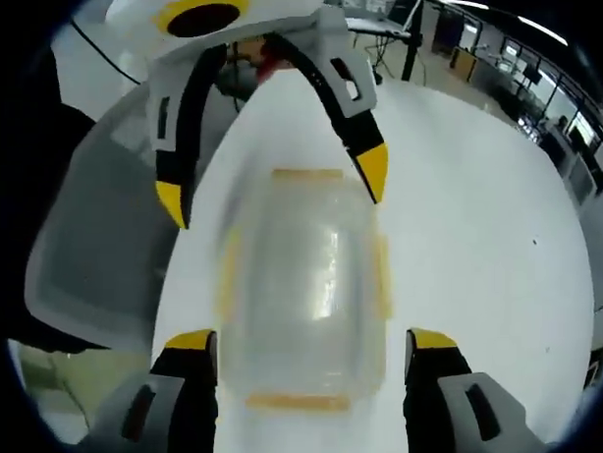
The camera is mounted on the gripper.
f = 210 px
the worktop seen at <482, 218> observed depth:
226 millimetres
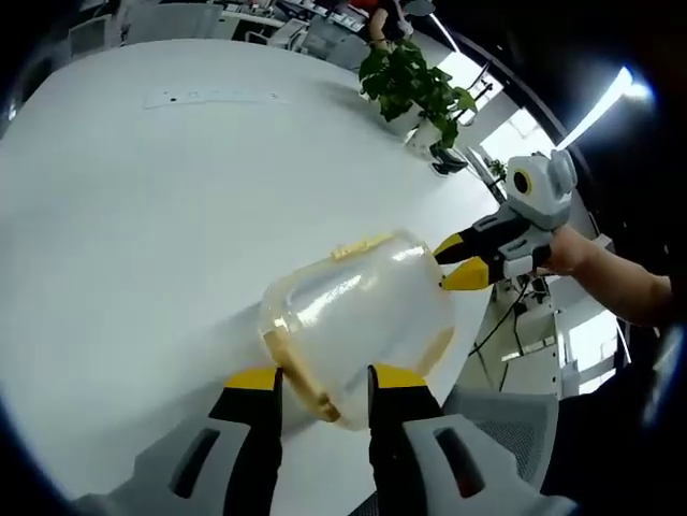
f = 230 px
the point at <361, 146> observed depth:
425 millimetres
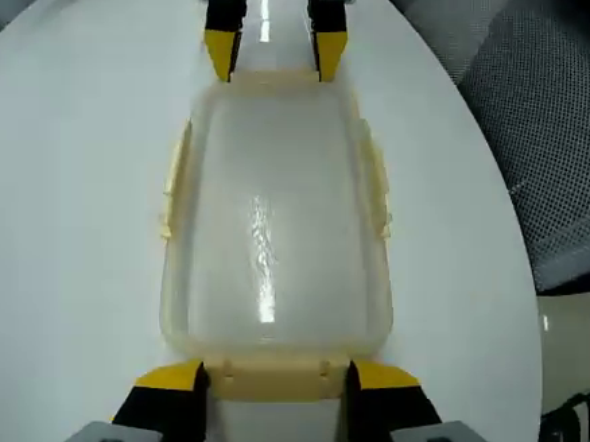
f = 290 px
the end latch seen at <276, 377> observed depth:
112 millimetres
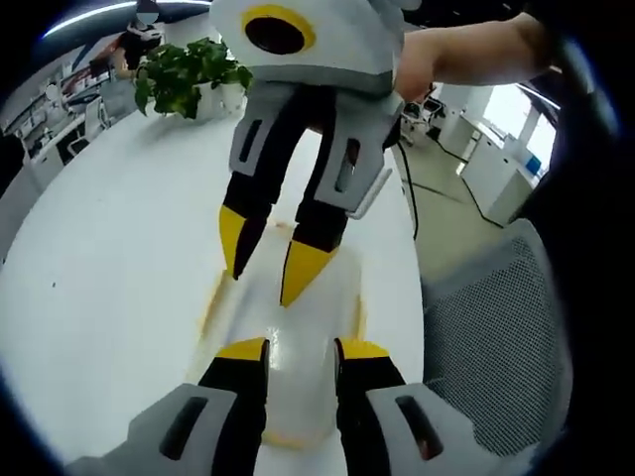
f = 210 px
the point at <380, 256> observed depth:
280 millimetres
